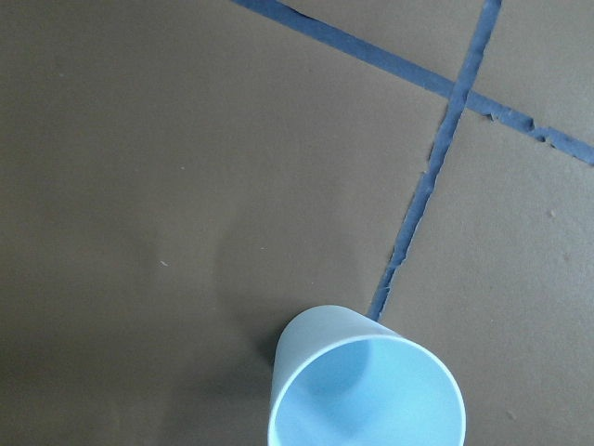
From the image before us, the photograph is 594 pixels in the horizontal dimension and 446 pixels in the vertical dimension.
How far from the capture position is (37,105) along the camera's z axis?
0.696ft

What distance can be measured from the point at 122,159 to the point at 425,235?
0.169 meters

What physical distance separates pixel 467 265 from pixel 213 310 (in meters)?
0.148

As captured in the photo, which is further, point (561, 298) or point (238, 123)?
point (561, 298)

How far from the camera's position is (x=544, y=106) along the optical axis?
24.9cm

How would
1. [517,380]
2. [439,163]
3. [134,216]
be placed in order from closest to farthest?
[134,216] < [439,163] < [517,380]

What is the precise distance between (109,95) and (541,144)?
239 mm

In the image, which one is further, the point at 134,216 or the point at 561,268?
the point at 561,268

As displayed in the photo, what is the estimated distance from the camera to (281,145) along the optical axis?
23.0cm

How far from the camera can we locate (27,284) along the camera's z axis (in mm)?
219

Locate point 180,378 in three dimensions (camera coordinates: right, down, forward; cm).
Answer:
(-6.3, 8.3, 23.4)

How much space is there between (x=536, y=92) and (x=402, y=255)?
4.80 inches

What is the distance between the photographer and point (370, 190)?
23.9 cm

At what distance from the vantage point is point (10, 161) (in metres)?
0.213

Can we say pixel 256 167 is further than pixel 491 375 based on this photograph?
No

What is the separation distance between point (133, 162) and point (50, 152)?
40mm

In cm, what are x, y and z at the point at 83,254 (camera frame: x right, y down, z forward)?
(-11.0, 1.5, 22.1)

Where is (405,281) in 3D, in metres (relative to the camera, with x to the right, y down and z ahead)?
(0.062, 0.032, 0.247)

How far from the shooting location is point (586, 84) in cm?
25.2

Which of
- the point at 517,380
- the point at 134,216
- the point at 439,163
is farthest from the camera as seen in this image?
the point at 517,380

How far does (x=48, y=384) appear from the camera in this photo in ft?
0.737

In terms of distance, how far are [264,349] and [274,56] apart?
0.518 feet

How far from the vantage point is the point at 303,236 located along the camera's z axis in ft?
0.775
